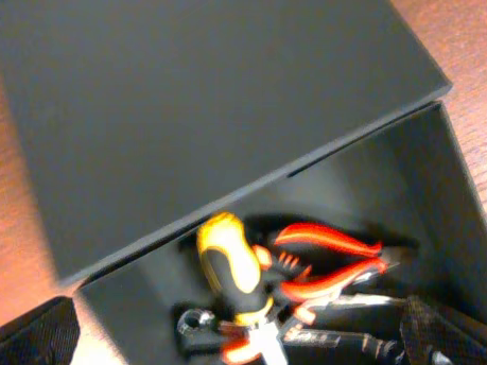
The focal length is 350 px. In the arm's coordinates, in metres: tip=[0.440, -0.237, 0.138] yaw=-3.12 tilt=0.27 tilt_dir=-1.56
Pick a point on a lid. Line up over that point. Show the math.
Lid: pixel (181, 100)
Where the gripper would land: (241, 202)
Gap right in the picture: about -0.030 m
Gap up in the picture: about 0.064 m
Picture right, in the arm's axes = (cos(yaw), sin(yaw)) = (cos(-3.12), sin(-3.12)) = (-1.000, -0.022)
Picture up, in the arm's axes = (-sin(yaw), cos(yaw)) = (0.022, -1.000)
Move = gap right * picture right + gap up * picture up = -0.030 * (-1.000, -0.022) + 0.064 * (0.022, -1.000) = (0.031, -0.063) m
Target = tip + move = (0.440, -0.237) + (0.031, -0.063) = (0.471, -0.300) m
Length of the move = sqrt(0.031^2 + (-0.063)^2) = 0.070 m
Lined up to begin with (within 0.02 m)? 0.070 >= 0.02, so no
